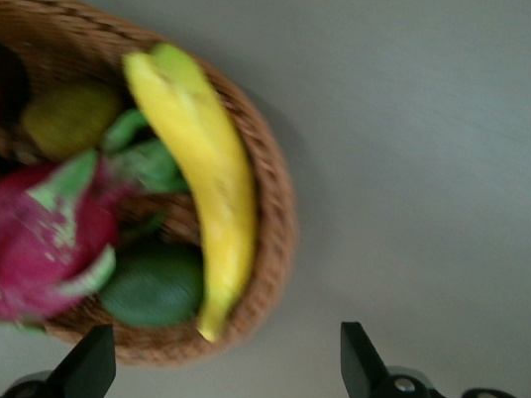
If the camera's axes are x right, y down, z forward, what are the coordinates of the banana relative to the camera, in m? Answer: -0.029, -0.007, 0.238
